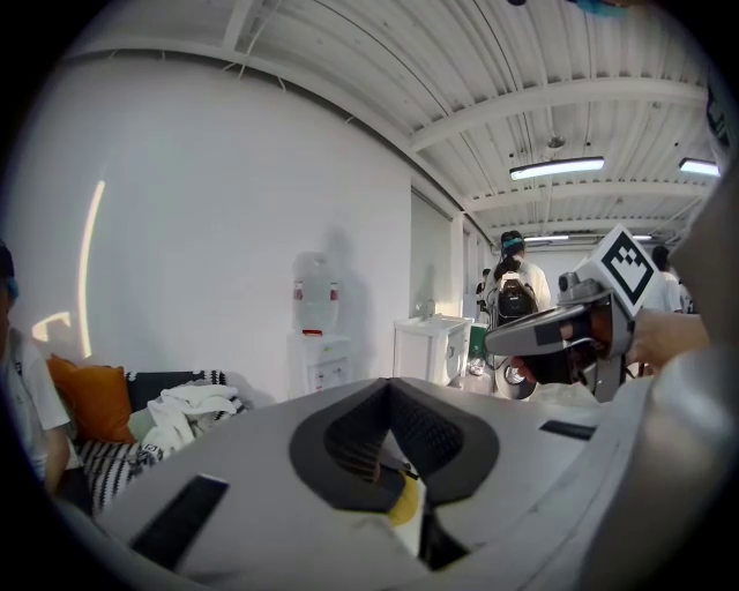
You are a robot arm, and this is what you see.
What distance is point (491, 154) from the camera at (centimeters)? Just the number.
156.7

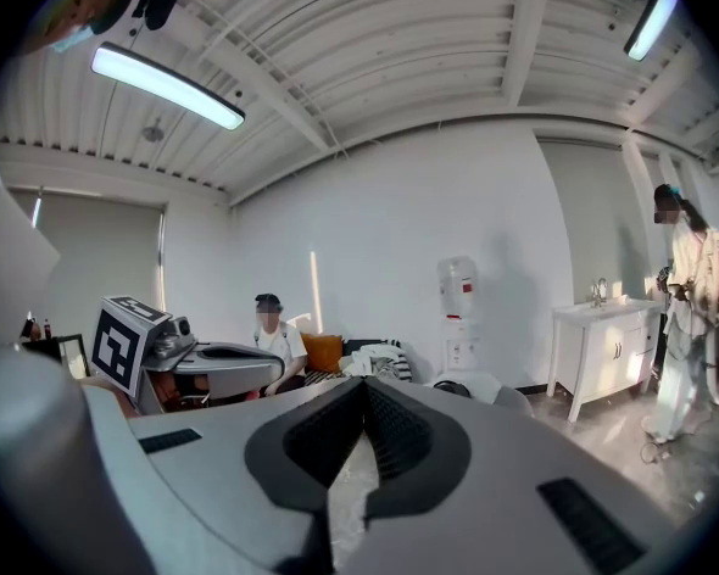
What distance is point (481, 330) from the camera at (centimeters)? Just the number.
108.9

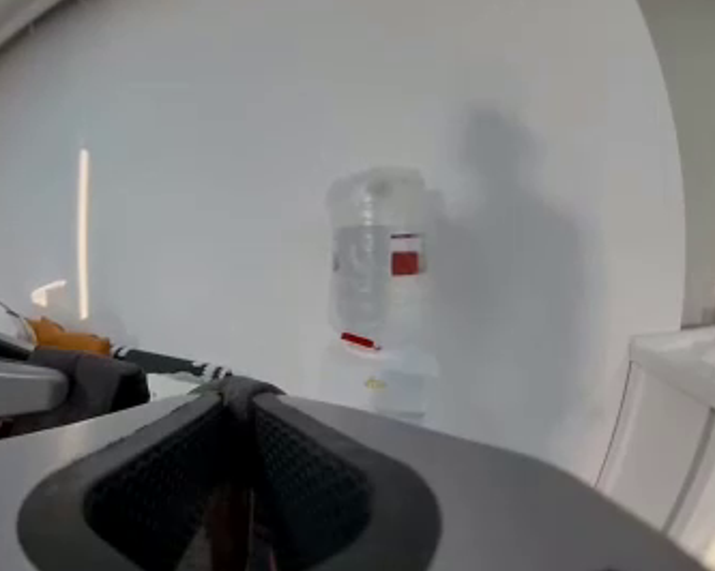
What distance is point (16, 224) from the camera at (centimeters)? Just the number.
118.1

